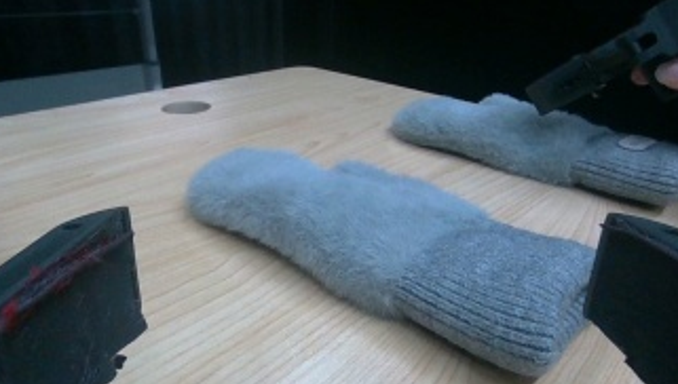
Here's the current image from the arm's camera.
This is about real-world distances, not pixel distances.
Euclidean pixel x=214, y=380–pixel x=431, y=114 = 28.9 cm.
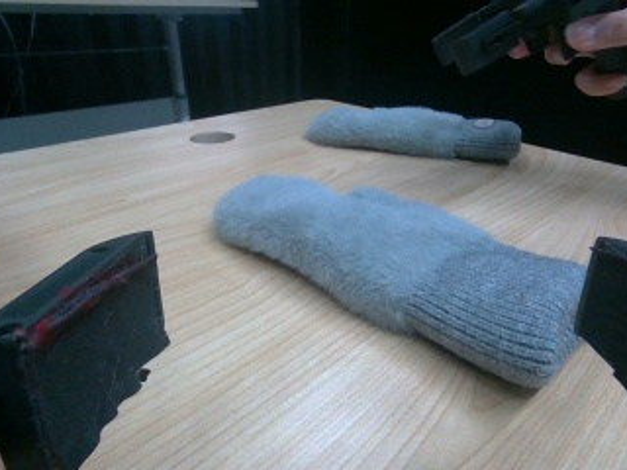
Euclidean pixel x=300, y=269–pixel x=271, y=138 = 28.5 cm.
